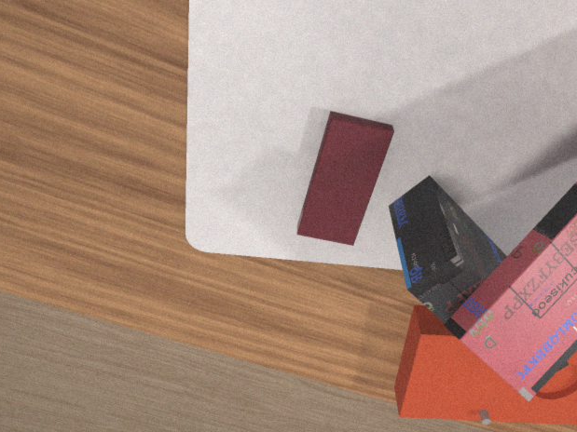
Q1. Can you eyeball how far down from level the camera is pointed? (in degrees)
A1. 56

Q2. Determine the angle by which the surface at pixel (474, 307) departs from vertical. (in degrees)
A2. 0

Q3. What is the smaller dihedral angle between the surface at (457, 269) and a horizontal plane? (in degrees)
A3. 0

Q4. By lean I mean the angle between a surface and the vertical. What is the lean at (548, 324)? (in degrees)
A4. 68

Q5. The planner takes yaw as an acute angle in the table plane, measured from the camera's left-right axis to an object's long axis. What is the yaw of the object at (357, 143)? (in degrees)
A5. 77

